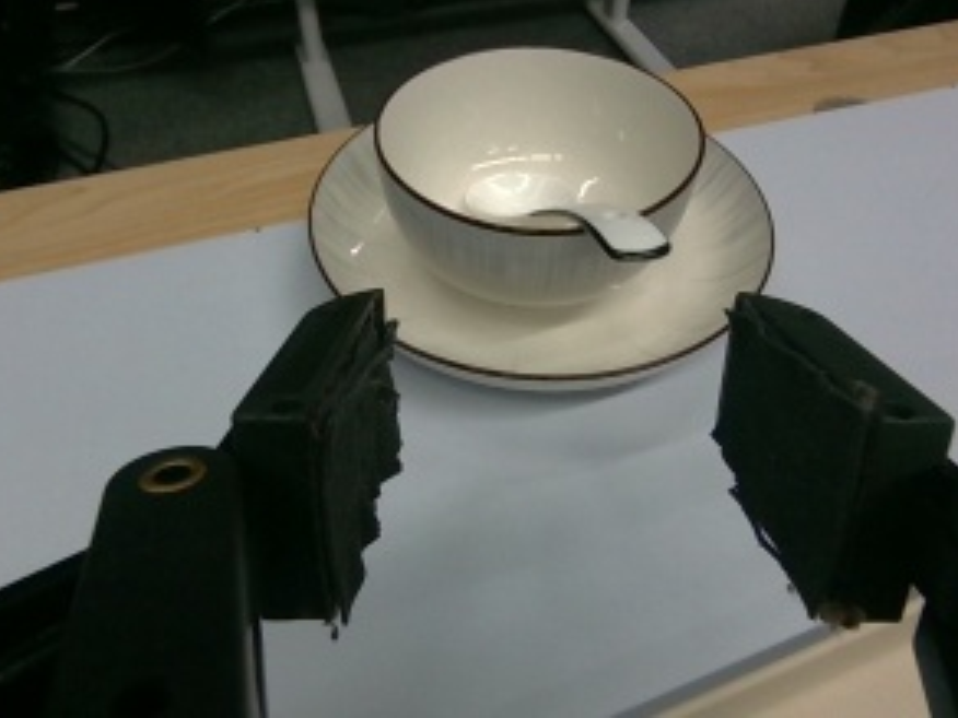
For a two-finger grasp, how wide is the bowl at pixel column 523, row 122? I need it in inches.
4.2 inches
